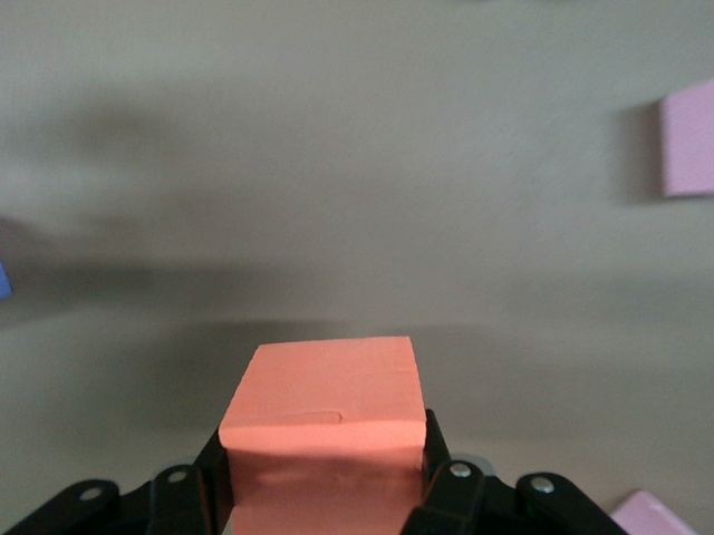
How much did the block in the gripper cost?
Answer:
The photo doesn't show what it cost, so I can't tell.
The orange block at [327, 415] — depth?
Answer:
about 12.8 cm
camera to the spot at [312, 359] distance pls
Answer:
about 16.2 cm
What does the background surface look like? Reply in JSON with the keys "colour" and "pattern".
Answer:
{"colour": "grey", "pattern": "plain, with soft shadows"}
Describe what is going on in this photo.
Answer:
A black gripper is holding an orange block between its two fingers above a plain grey surface. Two pinkish-purple objects are partly in view on the right, and a bit of something blue shows at the left edge.
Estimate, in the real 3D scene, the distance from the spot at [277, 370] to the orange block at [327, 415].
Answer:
about 3.5 cm
